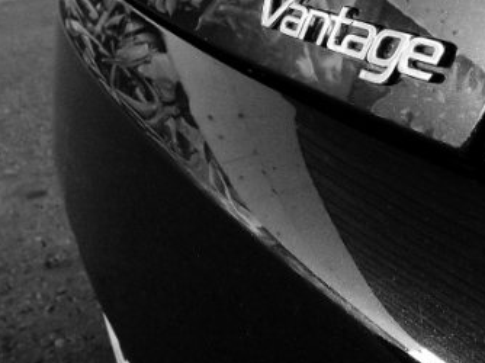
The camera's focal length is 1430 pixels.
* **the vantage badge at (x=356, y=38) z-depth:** 92.8 cm
